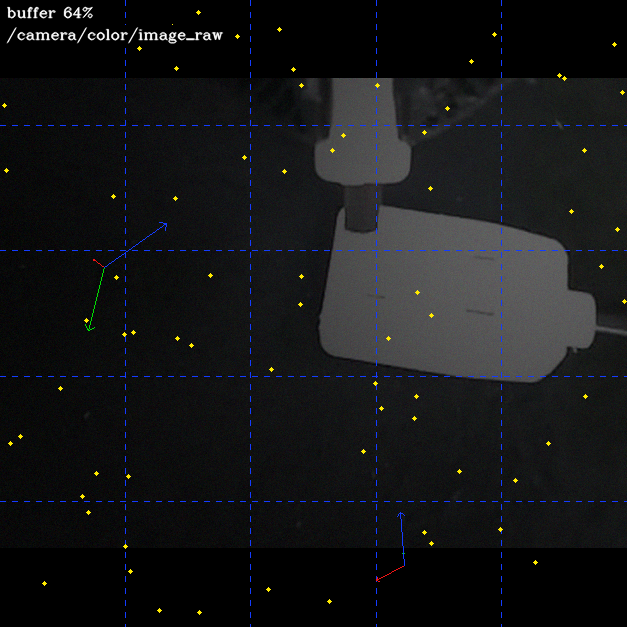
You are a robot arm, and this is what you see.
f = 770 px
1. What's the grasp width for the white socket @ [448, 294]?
About 3.4 centimetres
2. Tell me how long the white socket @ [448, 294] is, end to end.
About 5.7 centimetres
